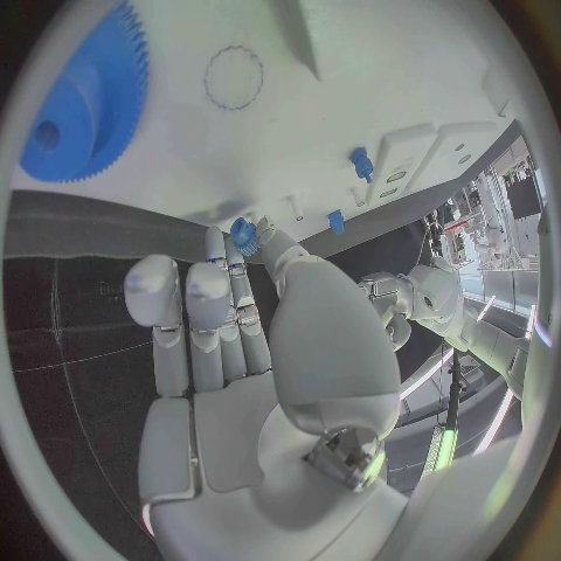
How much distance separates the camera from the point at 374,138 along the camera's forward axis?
8.9 cm

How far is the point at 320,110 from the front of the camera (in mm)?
66

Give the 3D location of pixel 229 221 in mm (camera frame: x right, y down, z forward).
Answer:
(-46, -47, 153)

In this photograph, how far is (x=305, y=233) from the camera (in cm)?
27.1

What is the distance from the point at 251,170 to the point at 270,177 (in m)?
0.018

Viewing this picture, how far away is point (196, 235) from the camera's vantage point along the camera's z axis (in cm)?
15.5

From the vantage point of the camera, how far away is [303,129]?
0.253ft

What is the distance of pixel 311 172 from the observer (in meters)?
0.119

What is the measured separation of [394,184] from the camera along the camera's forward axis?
0.143m

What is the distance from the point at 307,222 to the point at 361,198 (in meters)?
0.085

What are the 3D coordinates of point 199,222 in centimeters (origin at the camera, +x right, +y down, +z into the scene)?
(-7.1, -4.2, 13.4)

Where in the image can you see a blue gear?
(88, 105)

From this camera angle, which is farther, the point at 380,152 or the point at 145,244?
the point at 145,244

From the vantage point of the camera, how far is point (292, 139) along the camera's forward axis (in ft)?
0.273

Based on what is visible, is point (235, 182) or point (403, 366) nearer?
point (235, 182)

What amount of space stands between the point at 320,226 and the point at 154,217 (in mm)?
237

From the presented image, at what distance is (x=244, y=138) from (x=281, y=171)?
0.041 meters

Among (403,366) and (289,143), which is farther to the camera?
(403,366)
